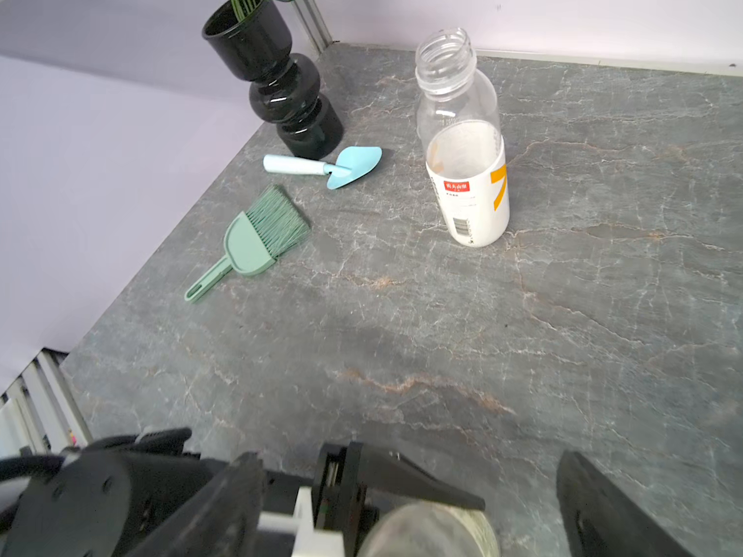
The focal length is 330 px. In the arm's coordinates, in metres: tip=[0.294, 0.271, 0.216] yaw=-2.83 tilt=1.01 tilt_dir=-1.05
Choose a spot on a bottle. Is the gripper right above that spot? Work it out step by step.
Bottle: pixel (458, 115)
Where the gripper would land: (489, 483)
Gap right in the image ≈ 0.020 m (measured parallel to the ground, though from here the point appears left of the landing spot)
Gap up in the image ≈ 0.213 m
Image right, in the arm's axes = (cos(yaw), sin(yaw)) = (cos(-2.83), sin(-2.83)) = (-0.952, -0.307)
Image up, in the arm's axes = (-sin(yaw), cos(yaw)) = (0.307, -0.952)
Move = gap right × image right + gap up × image up = 0.020 × (-0.952, -0.307) + 0.213 × (0.307, -0.952) = (0.046, -0.209) m
Goal = tip + move = (0.294, 0.271) + (0.046, -0.209) = (0.340, 0.062) m
Length of the move = √(0.046² + (-0.209)²) = 0.214 m
Lined up (within 0.02 m)? 0.214 ≥ 0.02, so no
